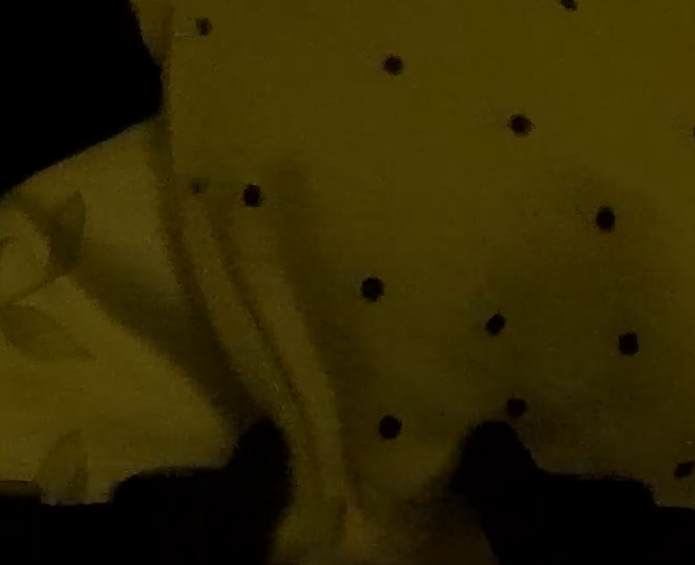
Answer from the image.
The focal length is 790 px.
### From point (86, 333), how far is point (669, 292)? Give it in millimeters.
121

### How far back from the lens is point (33, 222)? Give it in millimeters.
163

### What's the camera depth reading for point (95, 222)? Give it in millimeters.
160

### Find the distance between point (184, 370) and the camera. Give it in millimeters.
161

